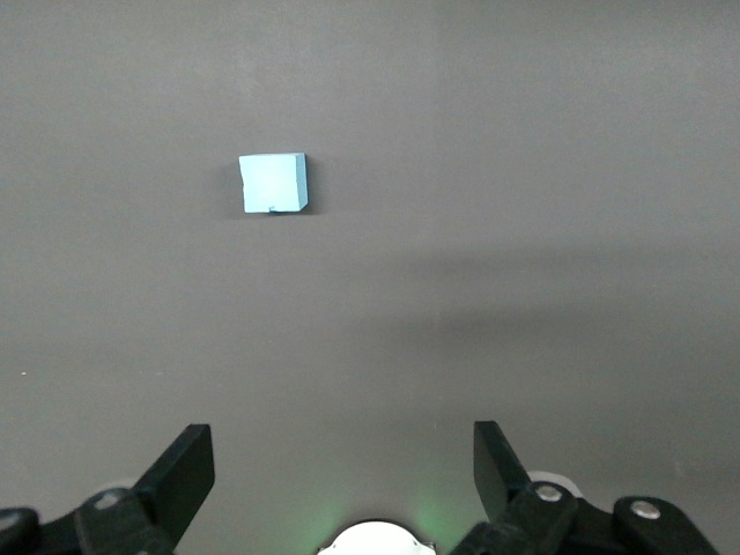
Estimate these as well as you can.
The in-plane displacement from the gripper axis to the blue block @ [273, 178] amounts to 9.8cm left and 14.5cm up.
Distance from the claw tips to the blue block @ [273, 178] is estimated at 37.4cm.
